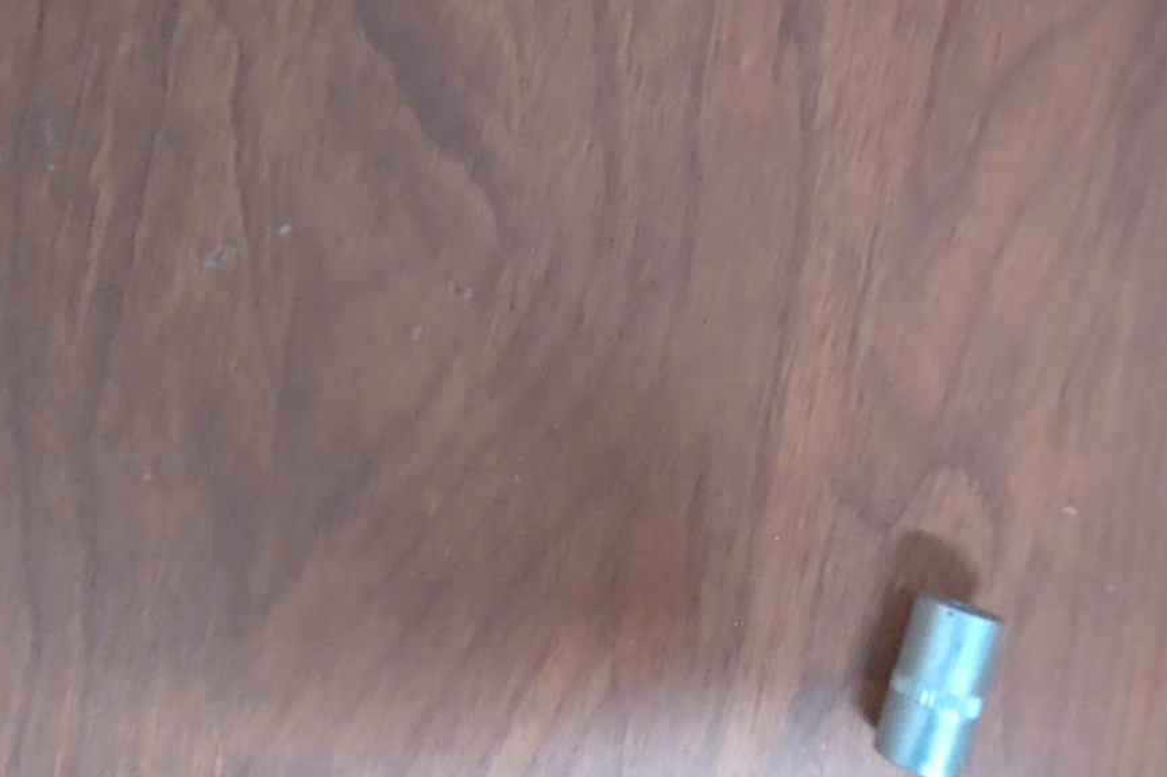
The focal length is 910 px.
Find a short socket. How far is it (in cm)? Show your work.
Position in the image: (943, 673)
Opposite edges: (912, 772), (965, 606)
Size in pixels = sqrt((965 - 912)^2 + (772 - 606)^2) = 174 px
Physical size ≈ 2.4 cm
Depth = focal length * physical size / size in pixels = 910 * 2.4 / 174 = 12.6 cm
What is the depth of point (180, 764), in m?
0.137
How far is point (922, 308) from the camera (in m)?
0.140
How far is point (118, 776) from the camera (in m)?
0.136
